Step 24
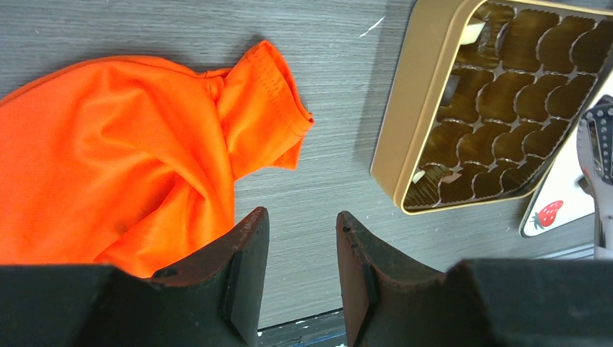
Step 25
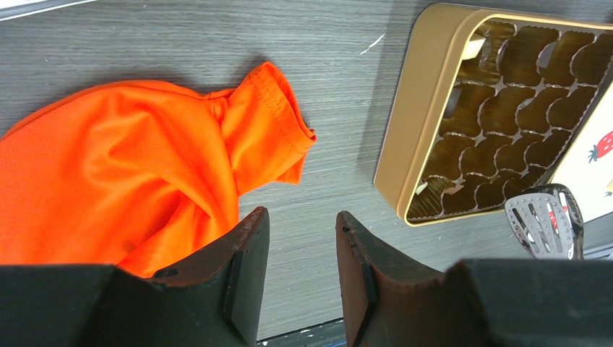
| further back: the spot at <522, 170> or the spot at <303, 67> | the spot at <522, 170> |
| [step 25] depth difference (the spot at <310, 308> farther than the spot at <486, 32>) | 18cm |
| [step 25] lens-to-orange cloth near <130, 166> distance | 21cm |
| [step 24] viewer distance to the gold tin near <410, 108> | 25cm |
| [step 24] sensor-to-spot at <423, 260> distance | 46cm |
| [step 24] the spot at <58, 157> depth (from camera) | 21cm |
